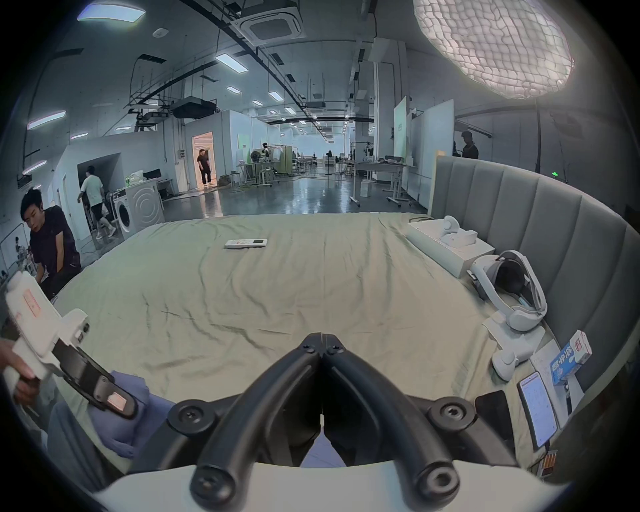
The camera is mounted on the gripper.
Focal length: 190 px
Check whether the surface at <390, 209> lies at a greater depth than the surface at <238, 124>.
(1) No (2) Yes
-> (1)
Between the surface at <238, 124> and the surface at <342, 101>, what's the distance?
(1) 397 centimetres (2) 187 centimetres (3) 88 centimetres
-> (1)
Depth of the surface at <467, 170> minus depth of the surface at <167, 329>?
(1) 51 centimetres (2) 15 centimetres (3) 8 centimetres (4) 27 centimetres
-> (4)
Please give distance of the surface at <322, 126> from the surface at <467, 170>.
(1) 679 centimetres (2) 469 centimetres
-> (1)
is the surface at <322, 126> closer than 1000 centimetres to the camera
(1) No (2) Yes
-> (2)
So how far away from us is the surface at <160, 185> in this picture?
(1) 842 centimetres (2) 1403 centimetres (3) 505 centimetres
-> (3)
